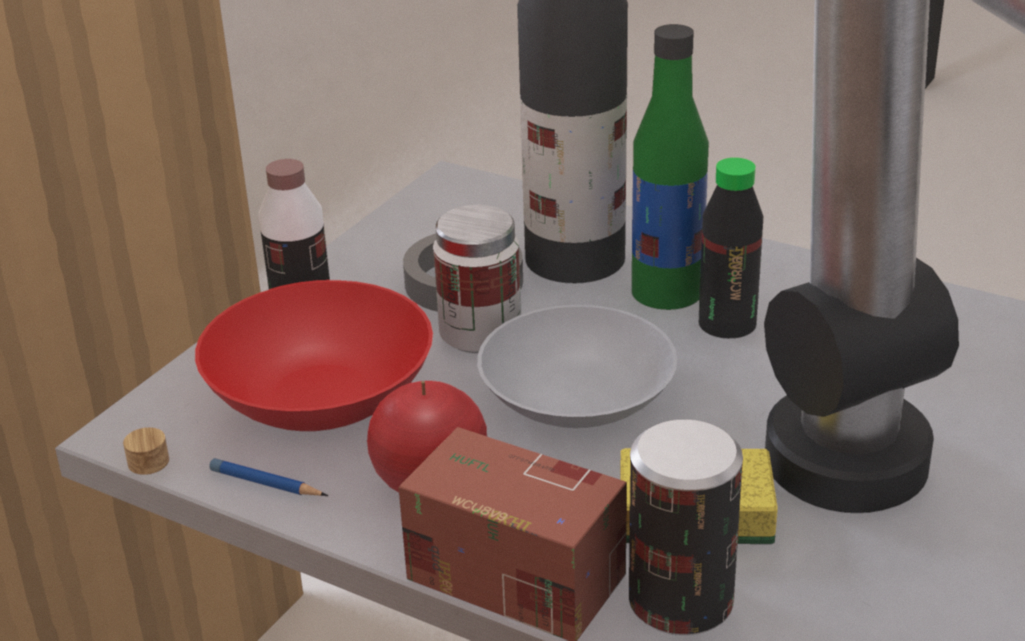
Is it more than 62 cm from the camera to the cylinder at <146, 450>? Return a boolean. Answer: True
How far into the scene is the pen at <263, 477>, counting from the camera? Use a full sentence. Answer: From where the picture was taken, the pen at <263, 477> is about 106.3 cm away.
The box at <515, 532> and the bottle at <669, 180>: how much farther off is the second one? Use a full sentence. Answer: The range offset of the bottle at <669, 180> beyond the box at <515, 532> is 27.8 cm.
